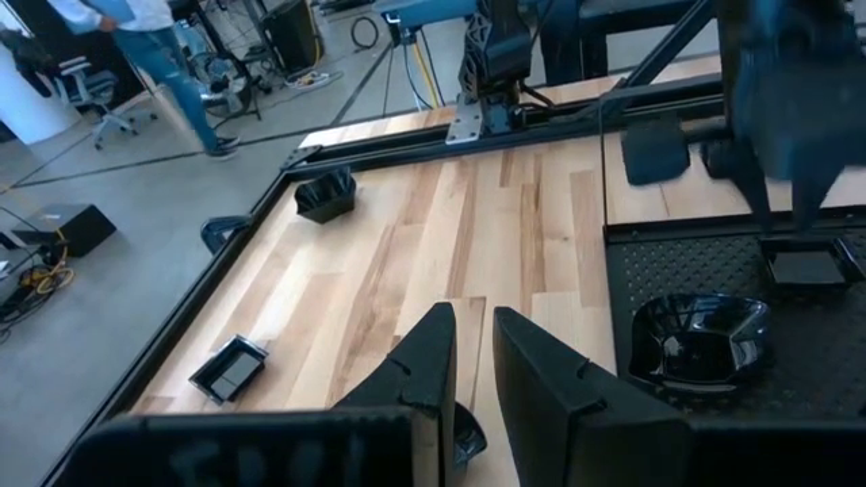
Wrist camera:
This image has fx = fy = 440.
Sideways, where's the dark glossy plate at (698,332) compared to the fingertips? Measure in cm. 18.7 cm right
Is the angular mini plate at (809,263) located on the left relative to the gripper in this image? Nope
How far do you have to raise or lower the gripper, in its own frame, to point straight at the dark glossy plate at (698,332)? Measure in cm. 11.7 cm down
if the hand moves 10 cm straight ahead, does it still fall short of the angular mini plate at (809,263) Yep
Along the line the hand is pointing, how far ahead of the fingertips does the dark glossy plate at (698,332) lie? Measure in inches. 7.5 in
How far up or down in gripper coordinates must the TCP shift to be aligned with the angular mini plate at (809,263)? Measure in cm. 7.9 cm down
